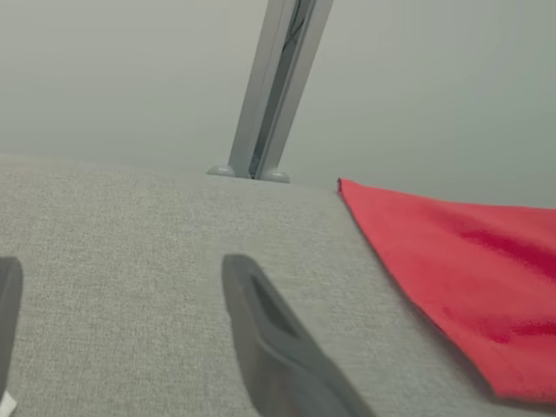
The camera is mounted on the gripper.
lens-to-garment @ <550, 306> distance: 30 cm
Euclidean distance the point at <48, 230> to the garment @ <550, 306>: 27 cm
distance the point at <5, 332> to the point at <376, 131>: 67 cm
the point at <330, 176> distance to camera: 74 cm
the point at <235, 212>/the point at <48, 230> closer to camera: the point at <48, 230>
distance from camera to the point at <362, 92>: 68 cm
